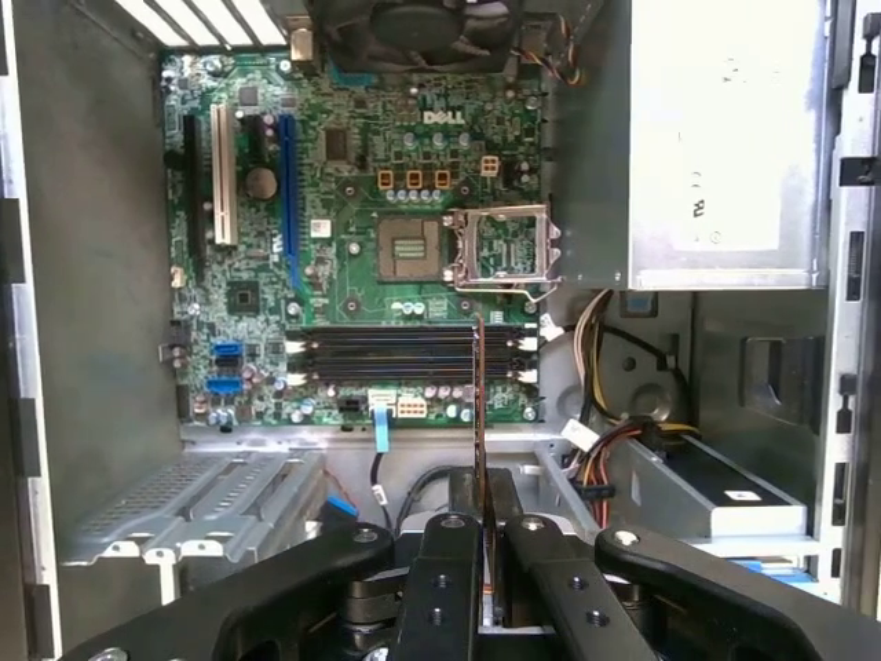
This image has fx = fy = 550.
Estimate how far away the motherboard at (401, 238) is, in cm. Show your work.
Physical size ≈ 24.6 cm
Opposite edges: (170, 240), (547, 238)
Apparent size = √((547 - 170)² + (240 - 238)²) = 377 px
Depth = focal length · physical size / apparent size = 550 · 24.6 / 377 = 35.9 cm
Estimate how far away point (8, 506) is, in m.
0.213
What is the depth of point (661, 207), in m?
0.217
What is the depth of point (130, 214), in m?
0.318
